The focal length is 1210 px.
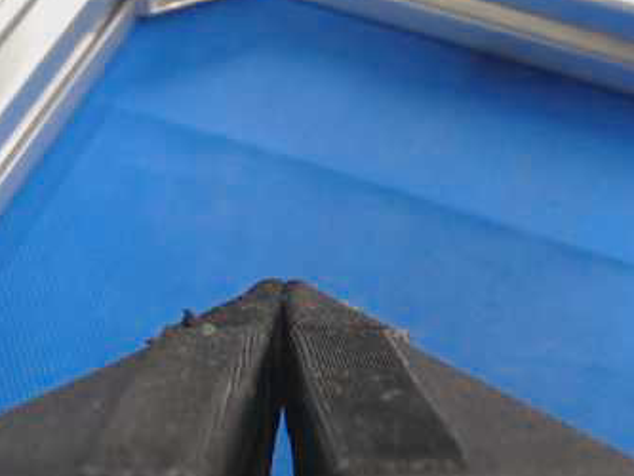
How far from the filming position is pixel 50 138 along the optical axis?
285 mm

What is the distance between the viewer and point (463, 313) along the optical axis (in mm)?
267

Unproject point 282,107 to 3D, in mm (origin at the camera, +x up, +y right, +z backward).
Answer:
(32, -9, -302)

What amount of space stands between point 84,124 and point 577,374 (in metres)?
0.130

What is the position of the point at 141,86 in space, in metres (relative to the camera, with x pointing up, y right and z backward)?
(0.038, -0.044, -0.303)

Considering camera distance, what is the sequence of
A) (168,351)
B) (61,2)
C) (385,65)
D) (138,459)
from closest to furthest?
(138,459) → (168,351) → (61,2) → (385,65)

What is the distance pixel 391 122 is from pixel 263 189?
0.039 m

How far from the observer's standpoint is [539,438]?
0.086 m

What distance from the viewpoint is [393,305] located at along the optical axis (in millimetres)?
267

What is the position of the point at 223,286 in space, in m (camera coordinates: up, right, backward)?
(-0.011, -0.021, -0.266)

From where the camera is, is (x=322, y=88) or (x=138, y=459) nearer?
(x=138, y=459)

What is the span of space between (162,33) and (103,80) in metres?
0.023

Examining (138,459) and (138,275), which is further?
(138,275)

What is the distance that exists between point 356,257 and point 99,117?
0.242ft

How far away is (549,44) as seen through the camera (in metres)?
0.303

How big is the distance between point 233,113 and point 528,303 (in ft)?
0.284

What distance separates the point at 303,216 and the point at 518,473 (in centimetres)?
20.4

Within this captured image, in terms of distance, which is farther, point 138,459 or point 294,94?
point 294,94

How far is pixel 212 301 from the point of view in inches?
10.37

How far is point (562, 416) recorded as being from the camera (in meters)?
0.253

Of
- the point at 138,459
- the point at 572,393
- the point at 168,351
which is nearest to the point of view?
the point at 138,459

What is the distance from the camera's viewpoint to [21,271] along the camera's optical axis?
264mm

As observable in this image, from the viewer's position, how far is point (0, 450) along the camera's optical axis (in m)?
0.083
